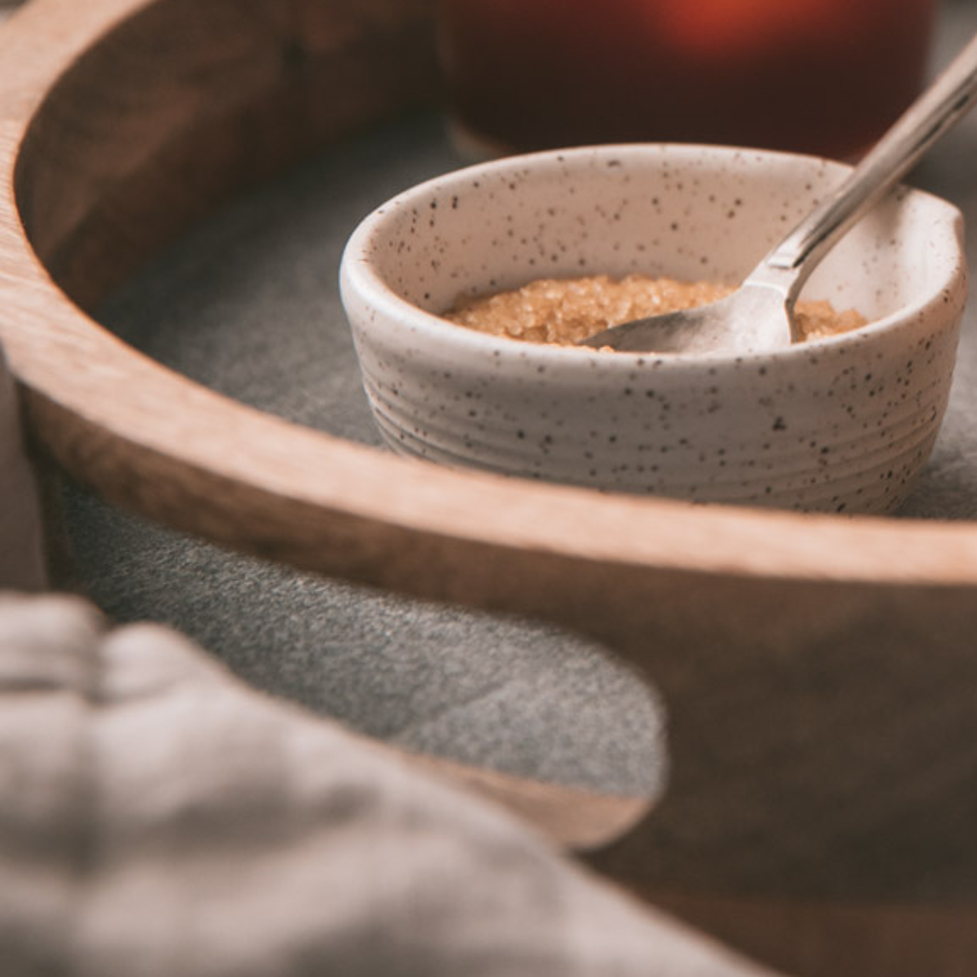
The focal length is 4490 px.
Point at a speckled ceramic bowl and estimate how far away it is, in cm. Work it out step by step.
Pixel: (656, 402)
Endpoints: (346, 298), (949, 358)
Size in pixels = √((949 - 346)² + (358 - 298)²) = 606 px
Physical size ≈ 7.6 cm
Depth = focal length × physical size / size in pixels = 4490 × 7.6 / 606 = 56.3 cm
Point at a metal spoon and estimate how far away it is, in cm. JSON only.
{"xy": [894, 151], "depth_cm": 60.8}
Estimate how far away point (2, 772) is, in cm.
45.5
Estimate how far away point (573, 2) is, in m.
0.67
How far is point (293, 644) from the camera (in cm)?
55.4
